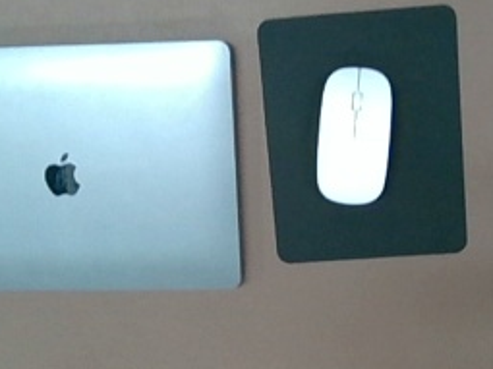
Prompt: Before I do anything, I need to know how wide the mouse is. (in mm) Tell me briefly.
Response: Close to 58 millimetres.

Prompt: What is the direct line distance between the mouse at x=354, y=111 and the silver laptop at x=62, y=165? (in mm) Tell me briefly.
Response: My estimate is 253 millimetres.

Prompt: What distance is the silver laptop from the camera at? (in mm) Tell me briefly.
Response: Depth: 640 millimetres.

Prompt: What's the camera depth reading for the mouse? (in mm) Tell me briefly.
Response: The depth is 618 millimetres.

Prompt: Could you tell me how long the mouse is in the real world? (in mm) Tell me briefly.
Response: It's 115 millimetres long.

